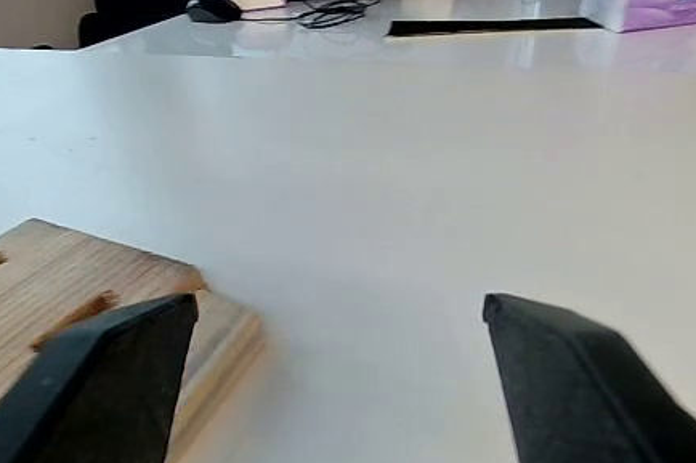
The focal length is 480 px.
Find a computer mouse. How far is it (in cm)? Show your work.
Position in the image: (212, 7)
Edges: (186, 8), (239, 8)
Span in the image = 239 − 186 = 53 px
Physical span ≈ 9.0 cm
Distance from the camera = focal length × physical span ÷ span in the image = 480 × 9.0 ÷ 53 = 81.5 cm
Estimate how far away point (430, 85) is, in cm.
45.9
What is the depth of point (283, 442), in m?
0.173
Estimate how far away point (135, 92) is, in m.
0.540
